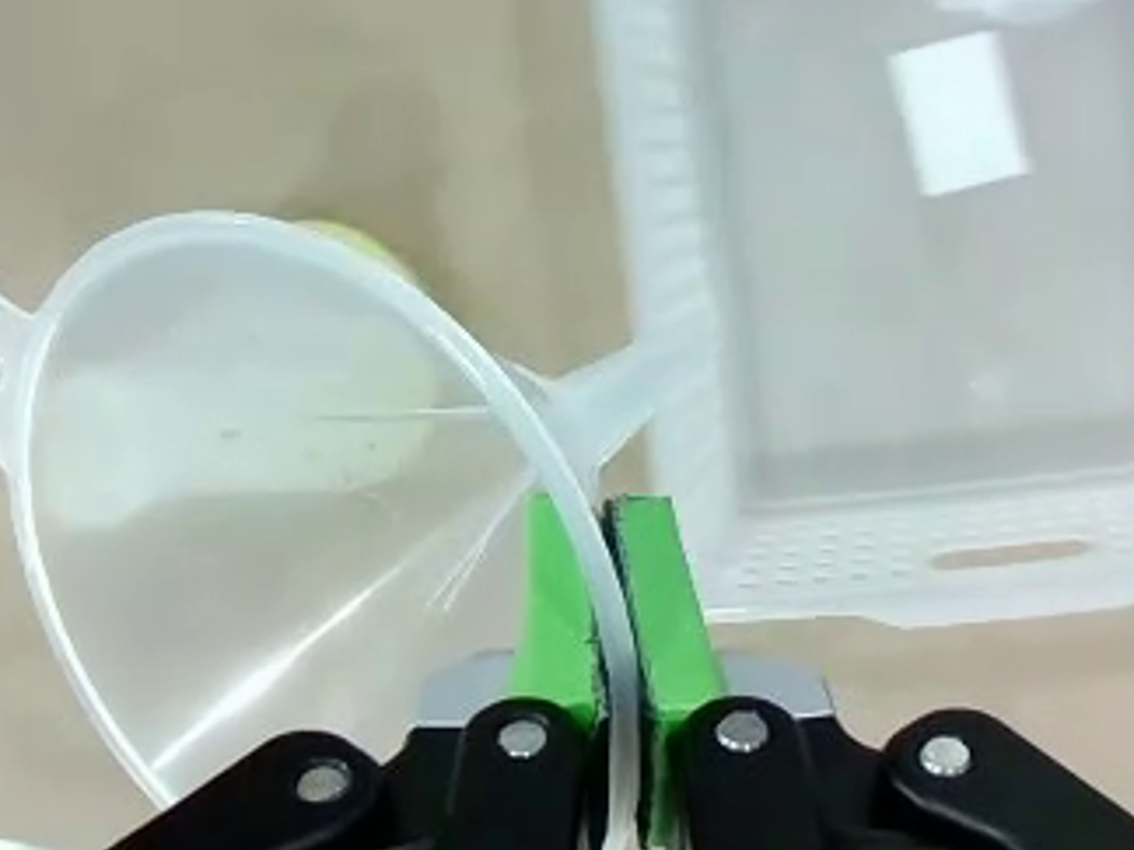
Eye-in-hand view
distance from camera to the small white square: 16.6 inches
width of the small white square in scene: 1.5 inches
